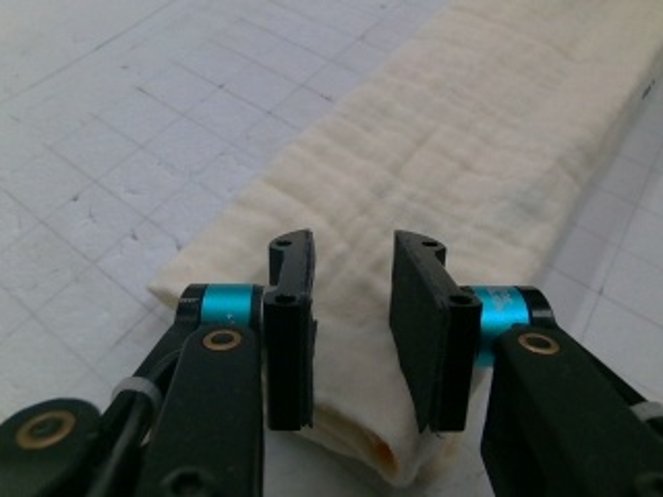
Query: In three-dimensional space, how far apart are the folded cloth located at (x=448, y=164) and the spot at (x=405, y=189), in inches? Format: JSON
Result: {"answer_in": 0.6}
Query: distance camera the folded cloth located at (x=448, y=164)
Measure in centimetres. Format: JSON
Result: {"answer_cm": 12.2}
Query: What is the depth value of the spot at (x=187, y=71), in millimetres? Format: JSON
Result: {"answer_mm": 171}
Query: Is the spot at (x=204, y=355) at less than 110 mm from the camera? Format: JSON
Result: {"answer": true}
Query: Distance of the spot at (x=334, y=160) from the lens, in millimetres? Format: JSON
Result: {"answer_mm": 125}
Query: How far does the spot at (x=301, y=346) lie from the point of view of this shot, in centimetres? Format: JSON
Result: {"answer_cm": 7.2}
